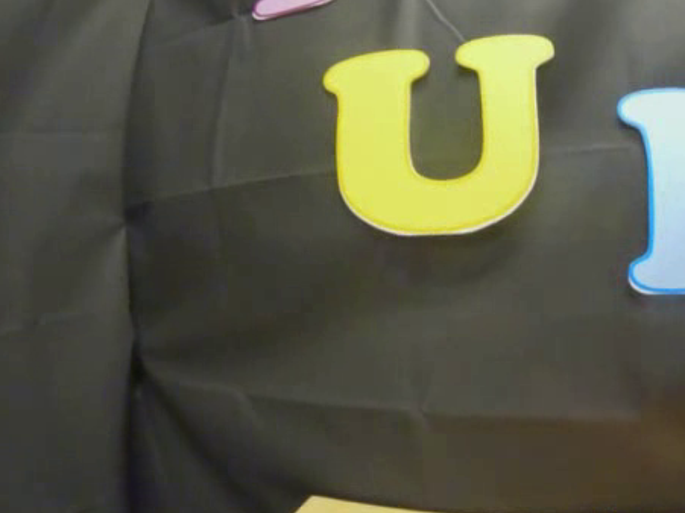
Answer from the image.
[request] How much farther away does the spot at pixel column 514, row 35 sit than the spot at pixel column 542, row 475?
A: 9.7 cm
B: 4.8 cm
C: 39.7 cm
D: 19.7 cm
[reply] A
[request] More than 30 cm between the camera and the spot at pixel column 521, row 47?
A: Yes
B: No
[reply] A
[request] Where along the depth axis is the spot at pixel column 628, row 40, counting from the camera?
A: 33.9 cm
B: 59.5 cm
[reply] B
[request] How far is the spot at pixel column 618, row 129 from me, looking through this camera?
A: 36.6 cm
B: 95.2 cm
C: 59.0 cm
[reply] C
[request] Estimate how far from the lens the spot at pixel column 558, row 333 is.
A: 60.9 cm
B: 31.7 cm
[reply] A
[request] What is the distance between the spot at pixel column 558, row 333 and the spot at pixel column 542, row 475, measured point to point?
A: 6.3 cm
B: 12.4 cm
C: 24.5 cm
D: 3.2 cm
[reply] C
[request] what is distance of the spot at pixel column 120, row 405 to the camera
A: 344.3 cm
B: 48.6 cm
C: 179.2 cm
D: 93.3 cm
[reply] D
